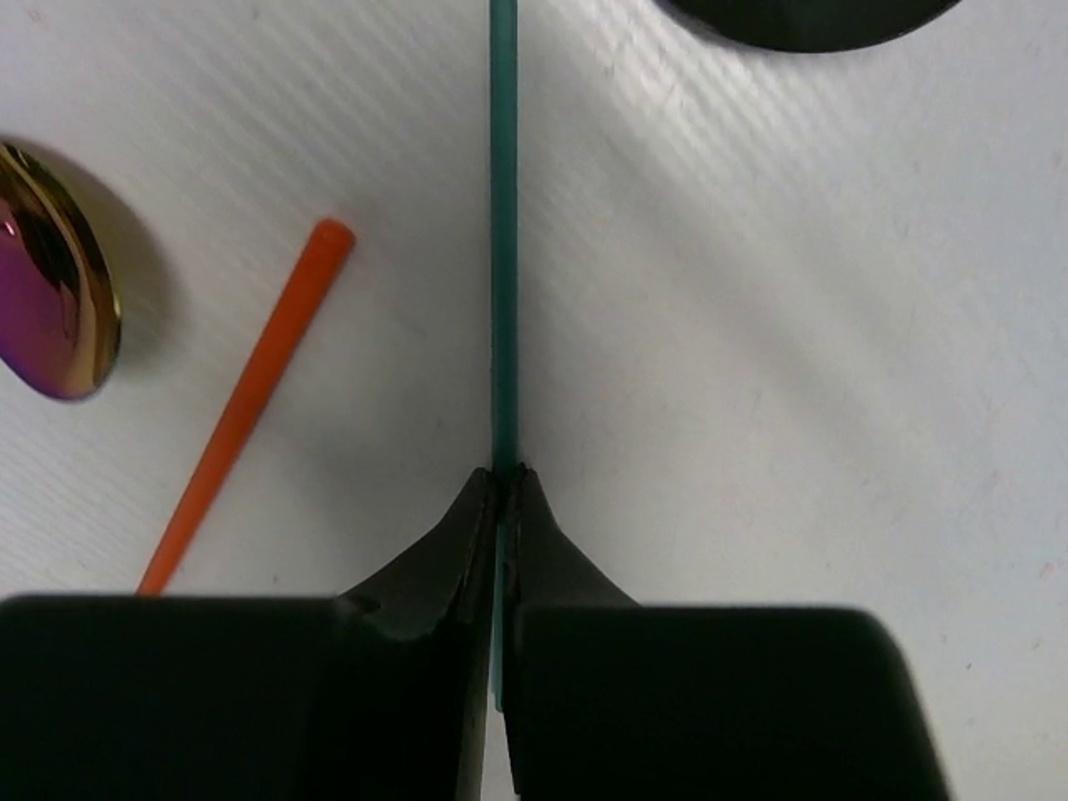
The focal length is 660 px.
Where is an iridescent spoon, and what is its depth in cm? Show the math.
Position in the image: (60, 326)
Opposite edges: (60, 186), (60, 397)
Size in the image = 397 - 186 = 211 px
True size ≈ 3.7 cm
Depth = focal length × true size / size in the image = 660 × 3.7 / 211 = 11.6 cm
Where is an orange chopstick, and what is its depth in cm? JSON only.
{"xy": [331, 241], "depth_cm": 12.2}
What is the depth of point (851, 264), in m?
0.13
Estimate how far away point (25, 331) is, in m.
0.11
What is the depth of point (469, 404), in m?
0.14
